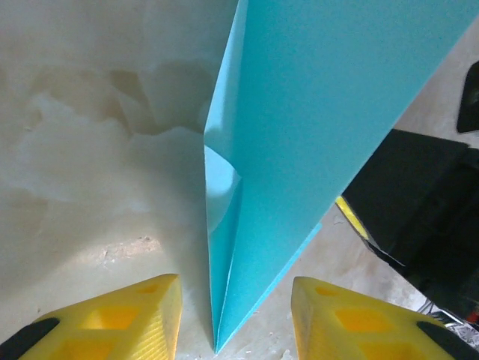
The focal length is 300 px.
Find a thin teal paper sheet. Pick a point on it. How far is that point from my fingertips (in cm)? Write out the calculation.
Where the fingertips would meet: pixel (237, 290), depth ≈ 9.4 cm
Thin teal paper sheet: pixel (287, 100), depth ≈ 11.1 cm
Ahead = object depth - fingertip depth = 11.1 - 9.4 = 1.7 cm
Right of the fingertips ≈ 1.9 cm
Down from the fingertips ≈ -6.5 cm
Distance = √(ahead² + right² + down²) = √(1.7² + 1.9² + (-6.5)²) = 7.0 cm
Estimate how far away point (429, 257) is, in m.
0.130
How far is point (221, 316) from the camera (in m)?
0.152
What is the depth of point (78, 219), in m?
0.098
